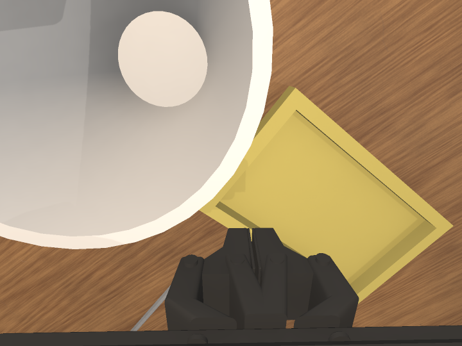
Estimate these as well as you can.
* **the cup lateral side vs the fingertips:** left
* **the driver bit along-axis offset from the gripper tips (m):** 0.048
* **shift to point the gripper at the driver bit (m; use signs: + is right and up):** (-0.064, -0.091)
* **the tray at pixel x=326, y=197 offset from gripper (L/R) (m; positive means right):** 0.051
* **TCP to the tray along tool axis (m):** 0.051
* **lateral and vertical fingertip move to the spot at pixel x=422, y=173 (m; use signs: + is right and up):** (0.110, 0.011)
